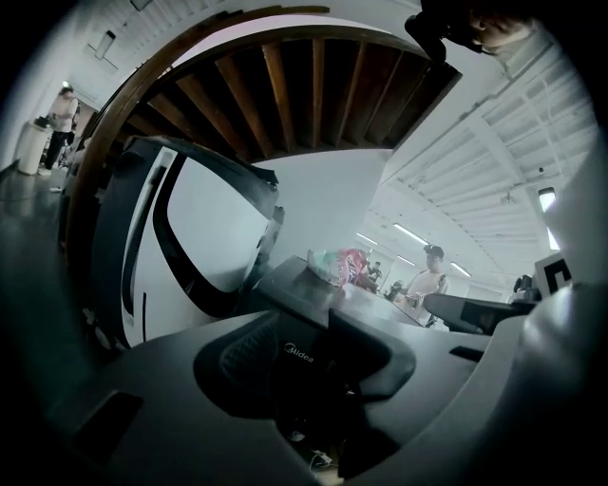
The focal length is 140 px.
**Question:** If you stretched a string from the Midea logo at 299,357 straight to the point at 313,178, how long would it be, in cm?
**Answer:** 185.6 cm.

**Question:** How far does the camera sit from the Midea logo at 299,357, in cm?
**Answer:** 18.0 cm.

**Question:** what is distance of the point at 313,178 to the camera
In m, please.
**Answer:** 1.776 m.

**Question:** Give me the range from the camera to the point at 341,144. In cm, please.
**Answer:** 169.2 cm.

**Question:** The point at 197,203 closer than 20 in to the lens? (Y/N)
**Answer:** Y.

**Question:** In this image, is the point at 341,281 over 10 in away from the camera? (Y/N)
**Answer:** Y.

